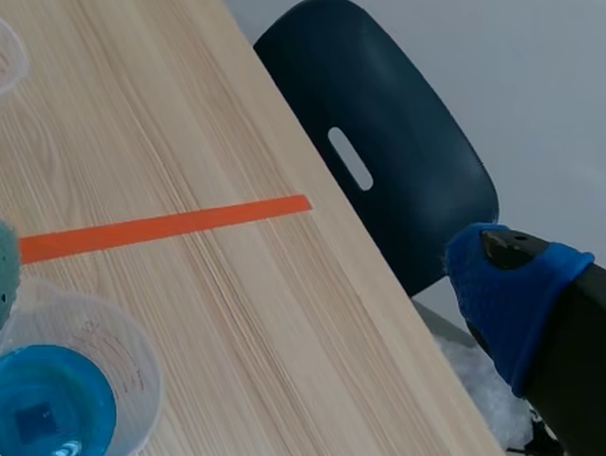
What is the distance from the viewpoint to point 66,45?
49.1 centimetres

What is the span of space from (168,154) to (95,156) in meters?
0.072

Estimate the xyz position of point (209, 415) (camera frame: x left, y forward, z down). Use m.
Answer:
(0.066, 0.377, 0.133)

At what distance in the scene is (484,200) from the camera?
665 millimetres

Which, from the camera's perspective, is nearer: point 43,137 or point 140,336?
point 140,336

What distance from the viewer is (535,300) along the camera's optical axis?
90mm

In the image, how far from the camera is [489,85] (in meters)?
1.086

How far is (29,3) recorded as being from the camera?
0.494 metres

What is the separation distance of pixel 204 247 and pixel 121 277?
0.271ft

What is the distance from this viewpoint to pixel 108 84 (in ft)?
1.626

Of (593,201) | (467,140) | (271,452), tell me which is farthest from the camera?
(593,201)

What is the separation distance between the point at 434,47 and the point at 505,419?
1041mm

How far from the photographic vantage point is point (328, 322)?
19.41 inches

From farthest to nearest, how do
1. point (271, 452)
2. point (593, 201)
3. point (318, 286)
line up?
point (593, 201)
point (318, 286)
point (271, 452)

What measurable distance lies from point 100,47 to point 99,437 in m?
0.379

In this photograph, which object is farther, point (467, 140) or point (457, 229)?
point (467, 140)

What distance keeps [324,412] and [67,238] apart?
243 mm

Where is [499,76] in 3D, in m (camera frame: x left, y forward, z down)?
(-0.389, 1.067, -0.301)

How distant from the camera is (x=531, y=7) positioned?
38.23 inches

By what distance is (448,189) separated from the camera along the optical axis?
26.18 inches

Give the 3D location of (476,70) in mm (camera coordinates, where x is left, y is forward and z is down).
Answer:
(-345, 1073, -313)

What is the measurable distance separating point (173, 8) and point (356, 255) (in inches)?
14.16

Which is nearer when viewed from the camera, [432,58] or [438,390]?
[438,390]
